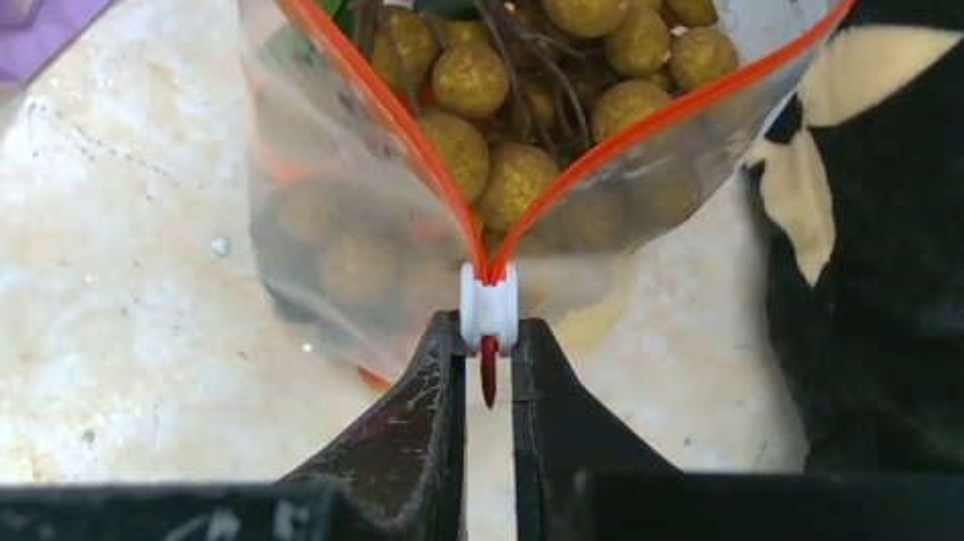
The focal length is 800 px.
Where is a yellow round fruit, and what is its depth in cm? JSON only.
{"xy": [704, 53], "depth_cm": 24.2}
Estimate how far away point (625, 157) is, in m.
0.15
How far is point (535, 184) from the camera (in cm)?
21.9
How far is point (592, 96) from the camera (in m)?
0.24
